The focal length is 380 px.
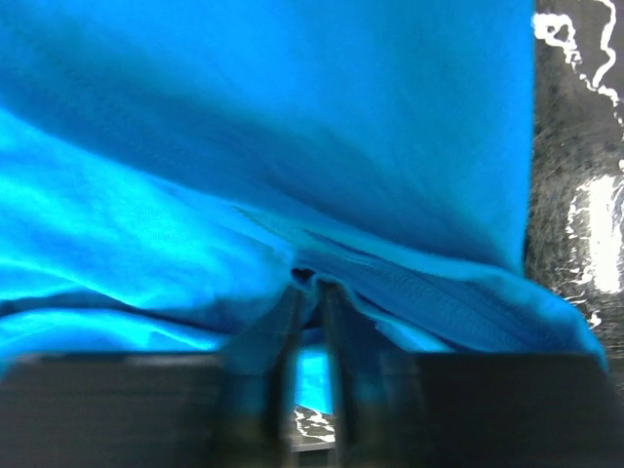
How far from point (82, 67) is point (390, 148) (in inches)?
3.26

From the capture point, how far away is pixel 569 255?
0.433ft

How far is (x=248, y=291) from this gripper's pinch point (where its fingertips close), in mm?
25

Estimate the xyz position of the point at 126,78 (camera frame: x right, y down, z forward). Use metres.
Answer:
(-0.049, -0.041, 0.097)

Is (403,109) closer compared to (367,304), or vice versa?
(403,109)

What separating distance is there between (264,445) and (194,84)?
85 millimetres

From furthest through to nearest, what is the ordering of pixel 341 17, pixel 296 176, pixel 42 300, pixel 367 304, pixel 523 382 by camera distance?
pixel 42 300 > pixel 367 304 > pixel 296 176 > pixel 341 17 > pixel 523 382

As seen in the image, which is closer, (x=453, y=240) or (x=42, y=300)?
(x=453, y=240)

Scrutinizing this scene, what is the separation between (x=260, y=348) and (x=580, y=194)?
0.347 ft

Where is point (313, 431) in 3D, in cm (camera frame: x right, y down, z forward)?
(-0.2, 12.5, 24.6)

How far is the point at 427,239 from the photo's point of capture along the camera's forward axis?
12.2 cm

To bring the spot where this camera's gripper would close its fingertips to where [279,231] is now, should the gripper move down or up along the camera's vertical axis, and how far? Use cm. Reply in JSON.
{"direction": "up", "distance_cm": 2.1}

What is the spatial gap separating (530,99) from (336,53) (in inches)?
1.96

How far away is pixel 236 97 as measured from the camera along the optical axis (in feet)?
0.325

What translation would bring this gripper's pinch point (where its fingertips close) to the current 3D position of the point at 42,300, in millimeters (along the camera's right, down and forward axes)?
(-117, 8, 14)

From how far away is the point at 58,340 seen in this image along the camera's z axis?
175mm

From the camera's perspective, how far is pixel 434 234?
121 millimetres

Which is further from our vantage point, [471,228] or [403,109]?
[471,228]

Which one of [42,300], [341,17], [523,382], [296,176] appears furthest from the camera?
[42,300]

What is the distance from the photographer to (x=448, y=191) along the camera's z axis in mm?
112

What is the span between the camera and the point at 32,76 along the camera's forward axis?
9.6 centimetres

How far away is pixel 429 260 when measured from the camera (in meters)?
0.122

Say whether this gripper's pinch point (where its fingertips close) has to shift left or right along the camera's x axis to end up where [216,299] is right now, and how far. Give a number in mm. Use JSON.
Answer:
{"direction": "left", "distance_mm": 39}

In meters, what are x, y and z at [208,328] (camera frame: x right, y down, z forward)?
(-0.047, 0.039, 0.165)

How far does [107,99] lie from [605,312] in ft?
0.619

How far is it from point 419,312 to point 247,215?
69 millimetres

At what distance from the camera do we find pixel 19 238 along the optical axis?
5.21 inches
